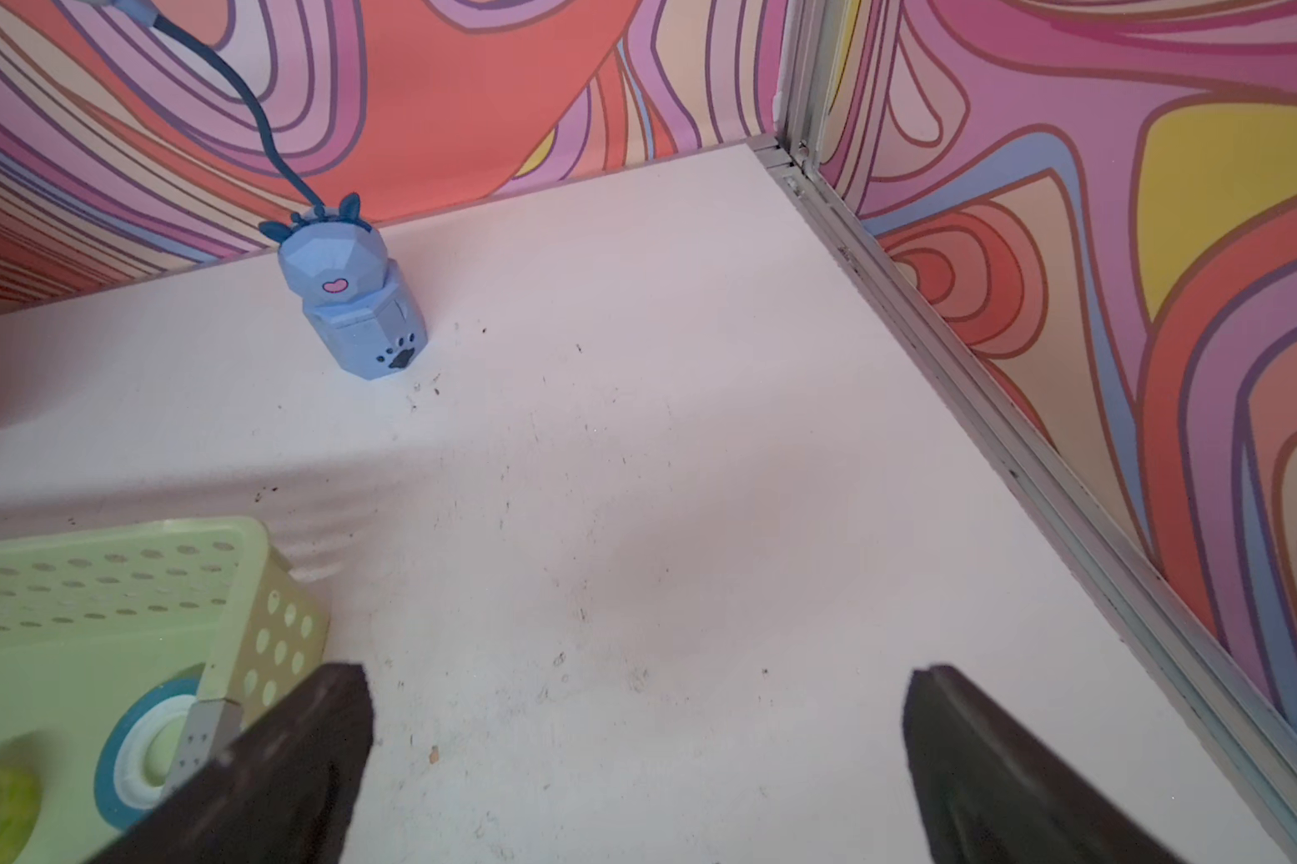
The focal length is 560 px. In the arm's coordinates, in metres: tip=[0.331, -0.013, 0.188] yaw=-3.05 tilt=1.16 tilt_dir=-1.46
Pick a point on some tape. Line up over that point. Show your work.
Tape: at (2, 788)
Going straight down, the gripper lands at: (664, 810)
Error right in the picture ≈ -0.282 m
Error up in the picture ≈ 0.002 m
Picture right, in the arm's axes = (cos(yaw), sin(yaw)) = (cos(-3.05), sin(-3.05)) = (-0.996, -0.091)
Picture up, in the arm's axes = (-sin(yaw), cos(yaw)) = (0.091, -0.996)
Move = error right · picture right + error up · picture up = -0.282 · (-0.996, -0.091) + 0.002 · (0.091, -0.996) = (0.281, 0.024) m
Target = tip + move = (0.331, -0.013) + (0.281, 0.024) = (0.612, 0.011) m
Length of the move = √(0.281² + 0.024²) = 0.282 m
Lined up to begin with (within 0.02 m)? 0.282 ≥ 0.02, so no
